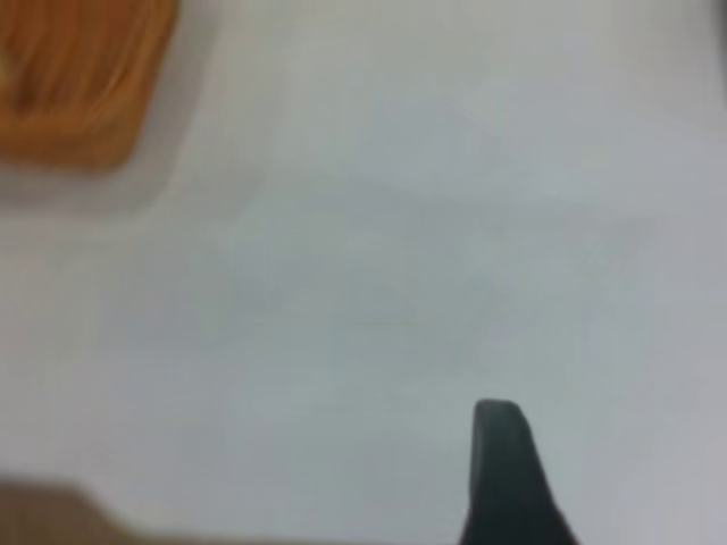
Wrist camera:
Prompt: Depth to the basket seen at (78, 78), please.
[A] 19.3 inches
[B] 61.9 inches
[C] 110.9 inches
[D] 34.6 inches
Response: [A] 19.3 inches

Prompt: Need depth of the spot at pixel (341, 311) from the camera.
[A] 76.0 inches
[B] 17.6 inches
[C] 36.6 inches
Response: [B] 17.6 inches

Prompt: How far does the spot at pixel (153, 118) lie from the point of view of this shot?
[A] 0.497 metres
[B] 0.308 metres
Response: [A] 0.497 metres

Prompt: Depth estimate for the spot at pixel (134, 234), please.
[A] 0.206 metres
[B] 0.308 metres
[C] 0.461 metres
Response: [C] 0.461 metres

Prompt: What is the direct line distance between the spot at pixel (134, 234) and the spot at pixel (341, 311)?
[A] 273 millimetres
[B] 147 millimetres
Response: [B] 147 millimetres

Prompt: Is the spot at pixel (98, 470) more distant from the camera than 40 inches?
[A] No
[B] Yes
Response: [A] No

